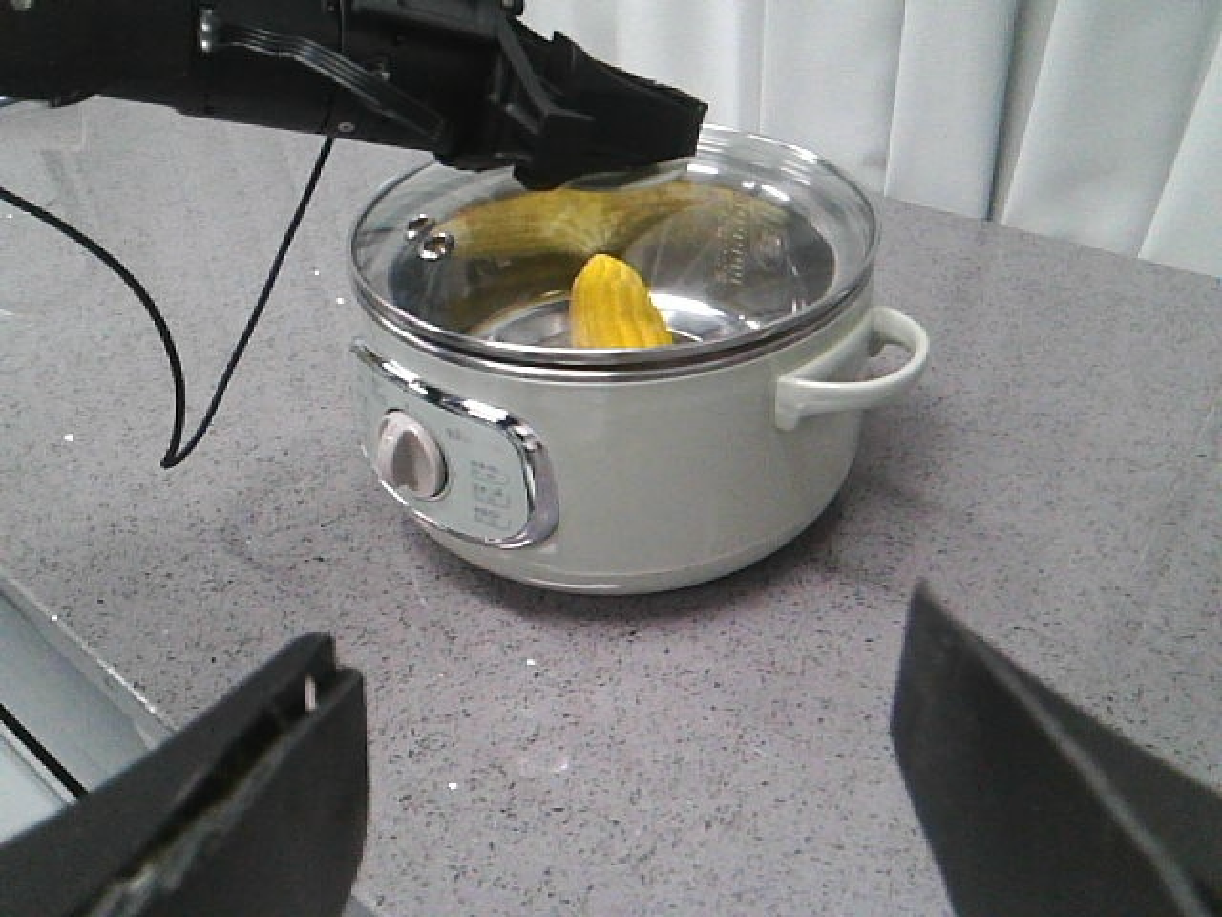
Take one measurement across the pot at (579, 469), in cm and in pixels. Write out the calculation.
True size ≈ 23.5 cm
Edges: (360, 403), (918, 326)
Apparent size = √((918 - 360)² + (403 - 326)²) = 563 px
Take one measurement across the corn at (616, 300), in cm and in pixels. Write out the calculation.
True size ≈ 4.2 cm
Edges: (569, 300), (650, 300)
Apparent size = 650 - 569 = 81 px
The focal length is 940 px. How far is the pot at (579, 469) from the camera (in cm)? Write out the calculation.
Distance from the camera = focal length × true size / apparent size = 940 × 23.5 / 563 = 39.2 cm
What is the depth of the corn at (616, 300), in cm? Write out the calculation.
Distance from the camera = focal length × true size / apparent size = 940 × 4.2 / 81 = 48.7 cm
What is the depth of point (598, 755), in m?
0.372
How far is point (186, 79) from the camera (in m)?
0.303
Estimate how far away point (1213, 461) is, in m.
0.498
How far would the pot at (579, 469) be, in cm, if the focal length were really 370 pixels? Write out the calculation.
Distance from the camera = focal length × true size / apparent size = 370 × 23.5 / 563 = 15.4 cm
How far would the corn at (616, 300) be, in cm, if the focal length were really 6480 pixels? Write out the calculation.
Distance from the camera = focal length × true size / apparent size = 6480 × 4.2 / 81 = 336.0 cm
